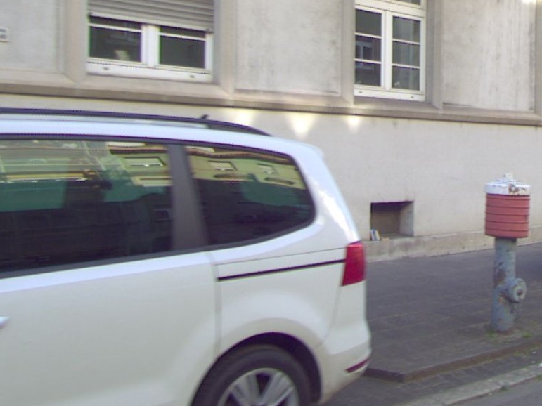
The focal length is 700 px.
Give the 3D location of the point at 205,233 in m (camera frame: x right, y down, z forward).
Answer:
(-0.29, 0.13, 3.38)

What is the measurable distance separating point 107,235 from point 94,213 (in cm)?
11

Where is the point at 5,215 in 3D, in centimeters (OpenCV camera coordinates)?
(-103, 4, 299)

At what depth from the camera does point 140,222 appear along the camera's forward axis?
321 cm

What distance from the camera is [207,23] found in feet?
25.2

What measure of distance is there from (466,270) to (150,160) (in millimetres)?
5712

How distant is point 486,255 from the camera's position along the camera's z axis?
915cm

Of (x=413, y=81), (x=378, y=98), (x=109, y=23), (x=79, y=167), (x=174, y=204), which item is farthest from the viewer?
(x=413, y=81)

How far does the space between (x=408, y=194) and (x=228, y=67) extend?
9.96 ft

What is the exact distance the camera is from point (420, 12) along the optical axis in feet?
30.6

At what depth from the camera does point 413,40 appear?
31.5 feet

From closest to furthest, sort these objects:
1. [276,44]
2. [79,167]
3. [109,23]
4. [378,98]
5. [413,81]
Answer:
1. [79,167]
2. [109,23]
3. [276,44]
4. [378,98]
5. [413,81]

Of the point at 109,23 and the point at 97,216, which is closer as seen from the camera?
the point at 97,216

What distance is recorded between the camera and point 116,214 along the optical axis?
3.18 metres

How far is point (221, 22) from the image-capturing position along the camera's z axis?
761 cm

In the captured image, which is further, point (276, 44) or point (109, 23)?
point (276, 44)

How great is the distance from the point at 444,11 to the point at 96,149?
7155mm

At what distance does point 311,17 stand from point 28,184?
5.82 metres

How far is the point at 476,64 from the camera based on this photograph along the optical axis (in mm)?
9720

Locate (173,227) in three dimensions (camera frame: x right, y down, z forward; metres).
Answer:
(-0.42, 0.10, 3.25)

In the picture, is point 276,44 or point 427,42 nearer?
point 276,44

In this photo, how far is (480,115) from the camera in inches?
383

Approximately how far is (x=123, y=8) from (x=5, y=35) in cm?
114
